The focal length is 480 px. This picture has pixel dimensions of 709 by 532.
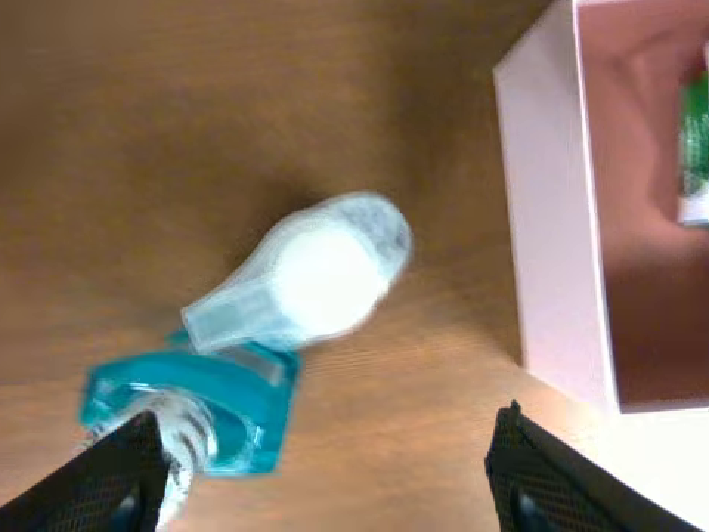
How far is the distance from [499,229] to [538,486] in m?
0.244

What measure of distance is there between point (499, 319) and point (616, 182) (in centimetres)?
11.3

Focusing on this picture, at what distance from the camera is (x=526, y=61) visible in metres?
0.257

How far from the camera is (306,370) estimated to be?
0.983 ft

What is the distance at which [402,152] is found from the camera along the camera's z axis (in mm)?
302

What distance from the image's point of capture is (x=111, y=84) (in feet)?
0.960

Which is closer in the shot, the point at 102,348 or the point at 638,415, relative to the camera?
the point at 638,415

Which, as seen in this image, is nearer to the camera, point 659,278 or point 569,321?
point 569,321

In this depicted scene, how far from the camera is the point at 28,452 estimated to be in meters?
0.291

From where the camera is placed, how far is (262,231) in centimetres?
29.8

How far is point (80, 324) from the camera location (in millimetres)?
292

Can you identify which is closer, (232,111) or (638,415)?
(638,415)

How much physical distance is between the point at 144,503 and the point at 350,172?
24.1cm

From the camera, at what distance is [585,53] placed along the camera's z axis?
0.306m

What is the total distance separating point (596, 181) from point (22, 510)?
32.6cm

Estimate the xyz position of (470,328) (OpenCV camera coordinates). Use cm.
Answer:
(7.2, 3.9, 30.4)

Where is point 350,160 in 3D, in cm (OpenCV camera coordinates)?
(-0.3, -6.6, 30.0)
